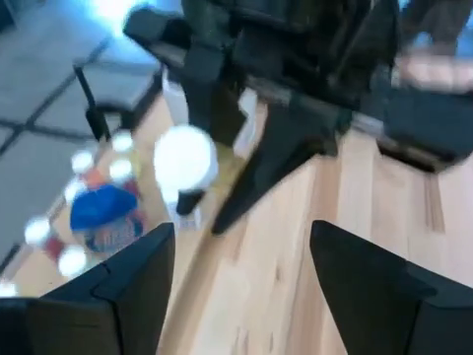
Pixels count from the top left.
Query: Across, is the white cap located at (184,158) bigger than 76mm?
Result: no
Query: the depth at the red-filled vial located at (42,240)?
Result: The camera is 33.2cm from the red-filled vial located at (42,240).
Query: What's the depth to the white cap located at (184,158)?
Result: Roughly 17.1cm from the viewpoint.
